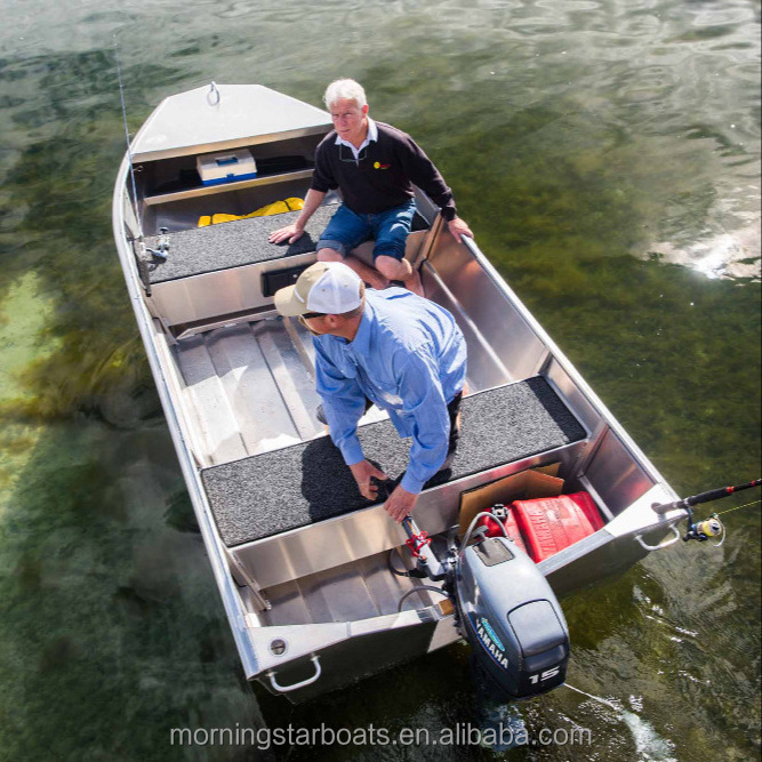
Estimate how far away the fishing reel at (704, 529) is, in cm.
249.2
